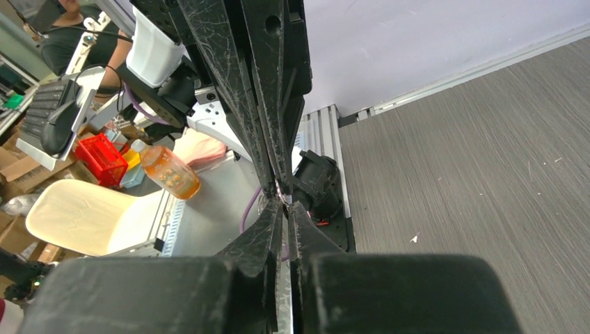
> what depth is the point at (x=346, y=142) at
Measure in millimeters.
~694 mm
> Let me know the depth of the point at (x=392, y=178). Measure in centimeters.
~58 cm
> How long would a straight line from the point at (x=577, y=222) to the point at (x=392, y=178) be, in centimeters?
~26 cm
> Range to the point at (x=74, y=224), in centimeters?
~152 cm
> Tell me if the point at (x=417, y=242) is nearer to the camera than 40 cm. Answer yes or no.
no
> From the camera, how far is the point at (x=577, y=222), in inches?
~16 in
